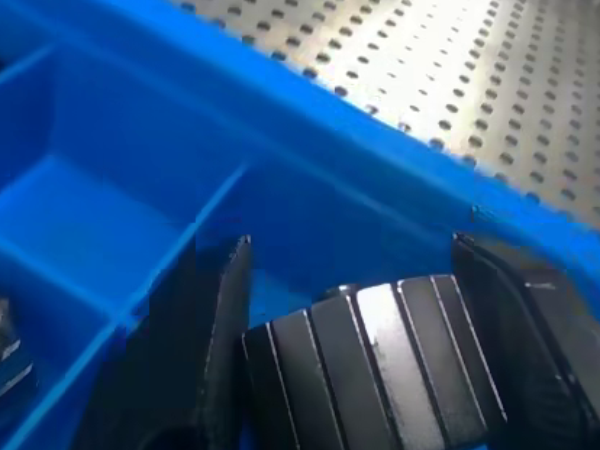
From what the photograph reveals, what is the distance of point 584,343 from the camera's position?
0.231 ft

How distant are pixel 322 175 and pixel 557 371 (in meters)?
0.069

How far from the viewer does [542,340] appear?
0.072 meters

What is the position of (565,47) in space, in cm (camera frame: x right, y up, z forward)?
(16.2, 10.9, 34.3)

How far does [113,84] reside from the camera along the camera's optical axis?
13.3 centimetres

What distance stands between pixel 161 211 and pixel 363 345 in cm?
8.6

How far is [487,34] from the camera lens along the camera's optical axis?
0.317 metres

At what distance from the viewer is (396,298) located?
3.32 inches

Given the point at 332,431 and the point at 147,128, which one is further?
the point at 147,128

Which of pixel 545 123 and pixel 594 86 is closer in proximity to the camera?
pixel 545 123

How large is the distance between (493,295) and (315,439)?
3.3 cm

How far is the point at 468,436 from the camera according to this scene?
79 mm

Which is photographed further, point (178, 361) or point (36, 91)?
point (36, 91)

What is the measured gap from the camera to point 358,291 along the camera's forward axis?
84mm

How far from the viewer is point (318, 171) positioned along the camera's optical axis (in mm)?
126

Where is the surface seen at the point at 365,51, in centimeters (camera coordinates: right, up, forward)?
(3.0, 8.1, 26.1)

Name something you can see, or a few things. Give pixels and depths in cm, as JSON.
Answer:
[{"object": "roller", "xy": [376, 375], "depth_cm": 7.9}]

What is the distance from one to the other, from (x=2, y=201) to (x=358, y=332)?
0.104m
